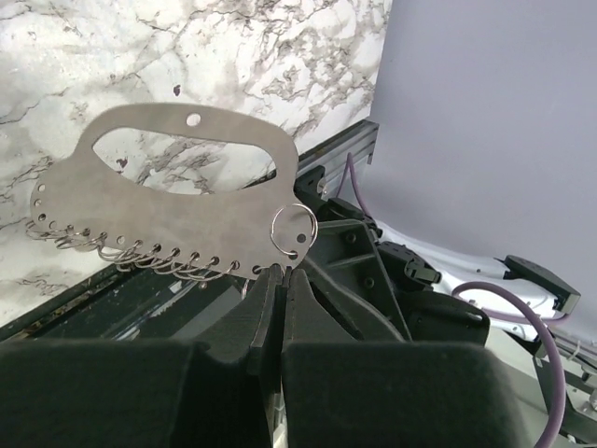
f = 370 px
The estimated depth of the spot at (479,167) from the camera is 26.8 inches.
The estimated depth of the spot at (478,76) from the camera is 24.0 inches.
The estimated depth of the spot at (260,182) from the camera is 19.5 inches.
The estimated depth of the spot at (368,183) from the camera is 32.6 inches.
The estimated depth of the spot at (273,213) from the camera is 6.5 inches.
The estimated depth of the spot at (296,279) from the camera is 4.9 inches.
